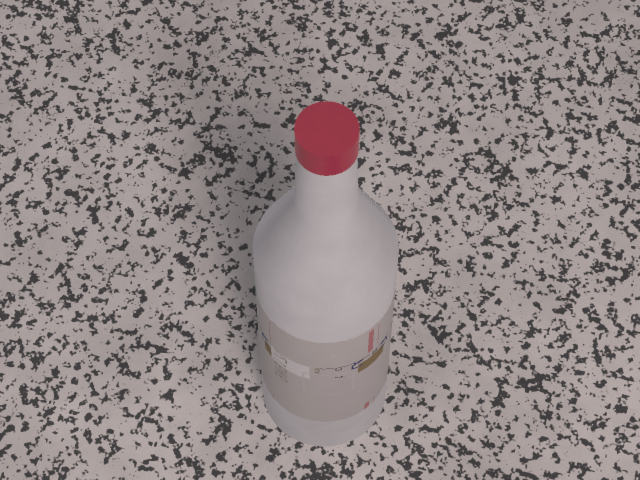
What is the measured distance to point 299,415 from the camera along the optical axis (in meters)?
0.961

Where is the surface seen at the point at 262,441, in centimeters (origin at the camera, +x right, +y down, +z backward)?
(-3.5, 12.3, -99.9)

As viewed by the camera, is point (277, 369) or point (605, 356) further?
point (605, 356)

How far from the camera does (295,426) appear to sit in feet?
3.215

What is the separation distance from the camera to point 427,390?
101.5 cm

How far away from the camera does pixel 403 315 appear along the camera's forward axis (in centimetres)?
103.9

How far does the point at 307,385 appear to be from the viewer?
3.012 ft

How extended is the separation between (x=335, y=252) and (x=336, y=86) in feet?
1.087

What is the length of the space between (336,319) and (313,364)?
0.058 meters

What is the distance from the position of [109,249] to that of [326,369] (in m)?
0.226

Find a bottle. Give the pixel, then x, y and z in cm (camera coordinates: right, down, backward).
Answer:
(325, 288), at (0.3, 2.4, -82.3)

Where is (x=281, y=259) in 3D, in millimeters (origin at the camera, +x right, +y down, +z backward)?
(-19, 10, -824)

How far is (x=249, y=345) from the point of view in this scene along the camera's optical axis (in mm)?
1029

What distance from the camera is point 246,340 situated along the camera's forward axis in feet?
3.382

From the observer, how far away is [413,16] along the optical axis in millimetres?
1150

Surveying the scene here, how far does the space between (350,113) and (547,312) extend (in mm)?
331

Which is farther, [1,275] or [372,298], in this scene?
[1,275]

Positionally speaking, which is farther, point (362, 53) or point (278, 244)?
point (362, 53)
